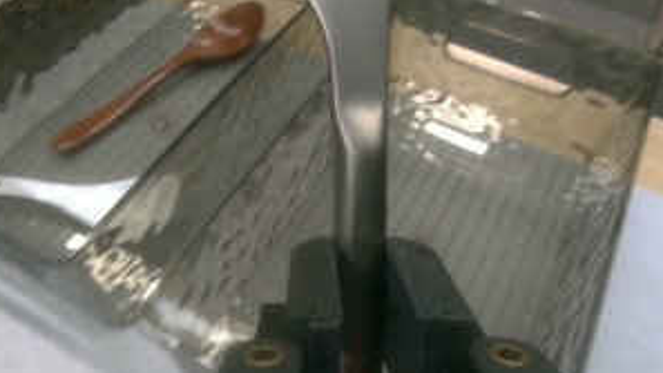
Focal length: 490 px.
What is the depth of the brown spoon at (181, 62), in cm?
34.9
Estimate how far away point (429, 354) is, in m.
0.070
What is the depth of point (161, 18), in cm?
38.5
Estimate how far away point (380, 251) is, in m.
0.092
